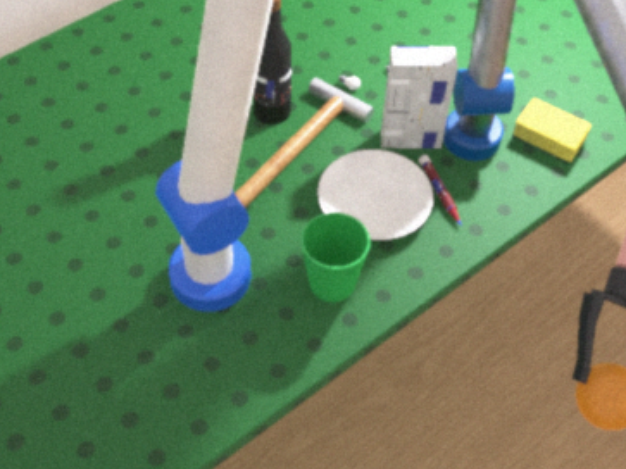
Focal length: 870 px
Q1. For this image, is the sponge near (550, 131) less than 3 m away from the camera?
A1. Yes

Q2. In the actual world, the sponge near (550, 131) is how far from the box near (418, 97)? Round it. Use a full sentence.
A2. The vector from the sponge near (550, 131) to the box near (418, 97) has a length of 0.2 m.

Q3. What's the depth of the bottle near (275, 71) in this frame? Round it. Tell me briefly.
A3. The camera depth at the bottle near (275, 71) is 1.3 m.

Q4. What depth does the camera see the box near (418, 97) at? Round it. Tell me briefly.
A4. The depth of the box near (418, 97) is 1.3 m.

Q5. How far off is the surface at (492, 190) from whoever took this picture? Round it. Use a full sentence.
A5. The range from the camera to the surface at (492, 190) is 1.3 m.

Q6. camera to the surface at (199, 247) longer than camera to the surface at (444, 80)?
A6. No

